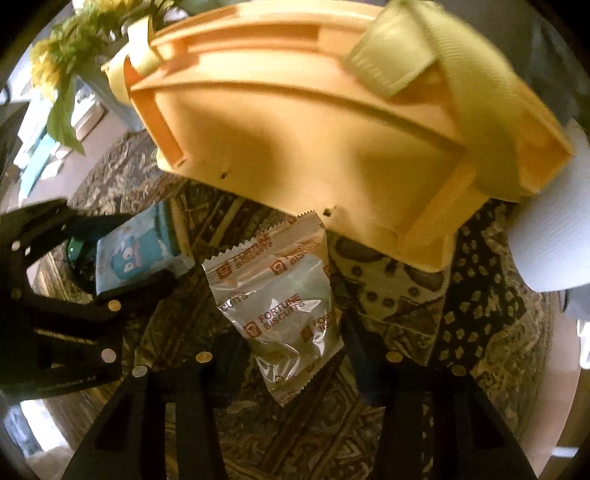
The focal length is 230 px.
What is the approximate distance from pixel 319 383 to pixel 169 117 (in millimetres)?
231

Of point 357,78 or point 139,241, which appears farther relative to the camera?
point 139,241

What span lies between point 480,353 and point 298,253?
6.93 inches

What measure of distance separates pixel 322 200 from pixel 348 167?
0.145 feet

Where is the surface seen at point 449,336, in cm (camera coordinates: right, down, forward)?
(11.6, 6.4, 13.9)

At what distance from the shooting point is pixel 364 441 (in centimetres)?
11.3

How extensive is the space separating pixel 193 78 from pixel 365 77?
0.296ft

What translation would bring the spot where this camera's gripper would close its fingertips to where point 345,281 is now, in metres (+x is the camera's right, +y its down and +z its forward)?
(0.032, -0.017, 0.030)

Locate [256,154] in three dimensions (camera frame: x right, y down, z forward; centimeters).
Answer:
(-2.9, -7.0, 14.7)

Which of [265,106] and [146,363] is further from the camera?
[146,363]

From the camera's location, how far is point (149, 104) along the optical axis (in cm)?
12.1

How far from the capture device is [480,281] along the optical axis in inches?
6.02

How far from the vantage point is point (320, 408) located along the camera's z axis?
12.5cm

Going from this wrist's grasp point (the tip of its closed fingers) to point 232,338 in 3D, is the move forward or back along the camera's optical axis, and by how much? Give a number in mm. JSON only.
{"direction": "back", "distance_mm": 40}

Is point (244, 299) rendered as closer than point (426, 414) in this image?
Yes

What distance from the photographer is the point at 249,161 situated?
0.521 feet

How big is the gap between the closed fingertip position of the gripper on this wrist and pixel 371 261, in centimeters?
7.1

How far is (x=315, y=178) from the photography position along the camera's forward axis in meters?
0.145

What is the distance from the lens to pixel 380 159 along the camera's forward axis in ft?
0.341

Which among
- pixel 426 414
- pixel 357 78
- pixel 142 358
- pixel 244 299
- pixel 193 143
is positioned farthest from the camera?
pixel 193 143

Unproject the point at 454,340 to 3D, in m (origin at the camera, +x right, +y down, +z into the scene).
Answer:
(0.121, 0.067, 0.137)

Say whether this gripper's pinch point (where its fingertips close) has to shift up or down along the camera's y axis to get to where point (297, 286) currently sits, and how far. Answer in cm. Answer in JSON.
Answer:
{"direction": "up", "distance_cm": 2.3}

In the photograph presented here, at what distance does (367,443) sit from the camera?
0.112 m

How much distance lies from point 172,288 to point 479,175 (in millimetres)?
168

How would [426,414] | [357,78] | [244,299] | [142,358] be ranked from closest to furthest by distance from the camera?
[357,78] → [244,299] → [426,414] → [142,358]

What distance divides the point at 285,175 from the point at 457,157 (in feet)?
0.378

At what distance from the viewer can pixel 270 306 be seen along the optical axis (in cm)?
9.1
